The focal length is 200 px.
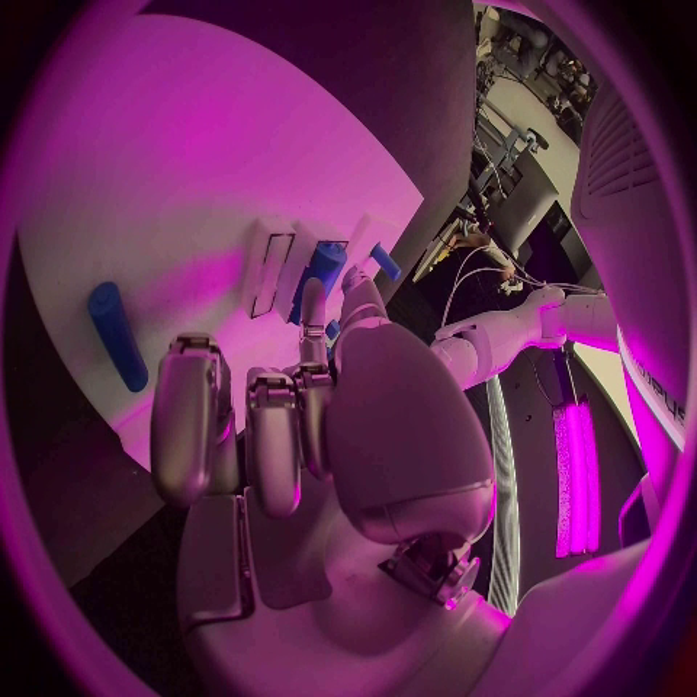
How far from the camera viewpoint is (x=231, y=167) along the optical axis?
0.062 m

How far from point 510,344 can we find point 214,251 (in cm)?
48.4

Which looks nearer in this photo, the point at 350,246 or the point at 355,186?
the point at 355,186

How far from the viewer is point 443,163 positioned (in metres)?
0.229

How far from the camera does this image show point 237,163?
0.063 meters

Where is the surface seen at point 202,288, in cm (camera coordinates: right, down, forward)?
(-7.9, -2.7, 9.1)

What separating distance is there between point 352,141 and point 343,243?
0.196 ft

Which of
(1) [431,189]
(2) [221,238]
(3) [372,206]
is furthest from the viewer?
(1) [431,189]

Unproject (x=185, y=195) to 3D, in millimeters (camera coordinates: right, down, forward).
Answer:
(-63, -49, 54)

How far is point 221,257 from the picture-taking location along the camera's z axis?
90 millimetres

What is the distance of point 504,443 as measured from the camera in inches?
68.54

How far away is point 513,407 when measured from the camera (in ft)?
6.181

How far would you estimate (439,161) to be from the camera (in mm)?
217

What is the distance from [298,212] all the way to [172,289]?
0.083 metres

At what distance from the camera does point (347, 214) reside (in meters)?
0.154

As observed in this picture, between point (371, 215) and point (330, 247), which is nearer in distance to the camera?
point (330, 247)

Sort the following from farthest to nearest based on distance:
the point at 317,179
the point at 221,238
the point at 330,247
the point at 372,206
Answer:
1. the point at 372,206
2. the point at 330,247
3. the point at 317,179
4. the point at 221,238

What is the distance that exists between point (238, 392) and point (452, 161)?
0.437 metres

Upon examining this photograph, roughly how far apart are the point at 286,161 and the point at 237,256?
50 millimetres

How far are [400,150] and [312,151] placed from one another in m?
0.106

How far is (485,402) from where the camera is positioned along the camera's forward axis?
7.630 feet

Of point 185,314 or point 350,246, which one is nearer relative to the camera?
point 185,314

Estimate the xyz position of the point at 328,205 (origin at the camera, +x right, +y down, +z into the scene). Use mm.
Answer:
(-10, -84, 129)
